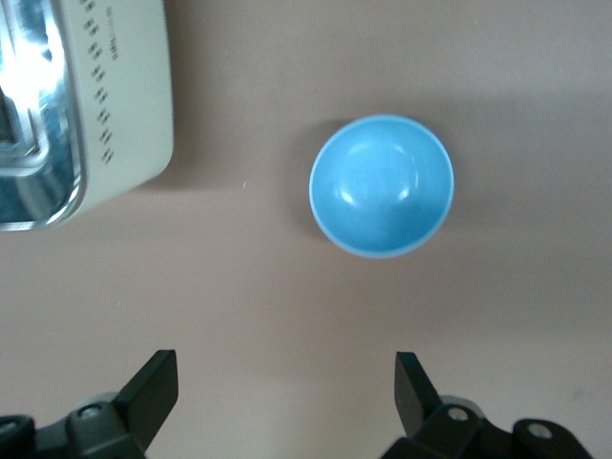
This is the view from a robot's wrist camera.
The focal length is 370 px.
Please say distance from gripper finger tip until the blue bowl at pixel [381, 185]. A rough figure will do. 26 centimeters.
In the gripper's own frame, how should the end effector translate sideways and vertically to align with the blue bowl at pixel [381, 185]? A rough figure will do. 8 centimeters to the right; 9 centimeters up.
